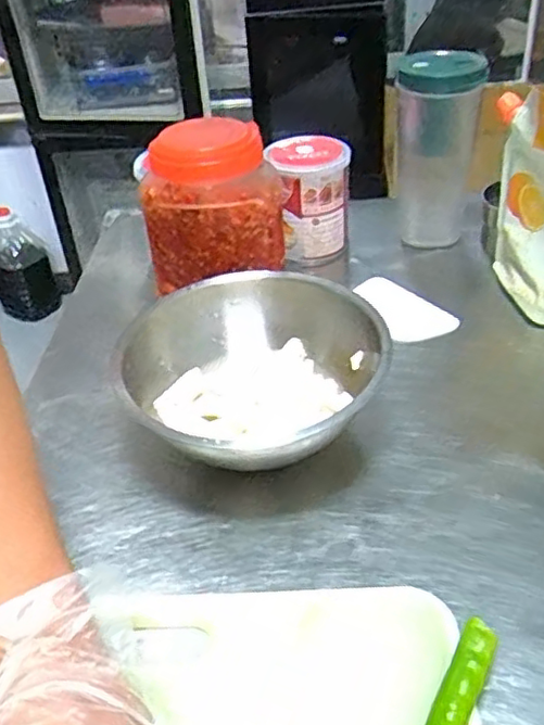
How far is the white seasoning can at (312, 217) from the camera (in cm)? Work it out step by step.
Opposite edges: (308, 135), (308, 273)
Actual size ≈ 14.1 cm
Apparent size = 273 - 135 = 138 px
Focal length ≈ 690 px
Distance = focal length · actual size / apparent size = 690 · 14.1 / 138 = 70.5 cm
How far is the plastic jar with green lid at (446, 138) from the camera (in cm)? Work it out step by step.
Opposite edges: (442, 50), (437, 248)
Actual size ≈ 19.5 cm
Apparent size = √((442 - 437)² + (248 - 50)²) = 198 px
Distance = focal length · actual size / apparent size = 690 · 19.5 / 198 = 68.0 cm
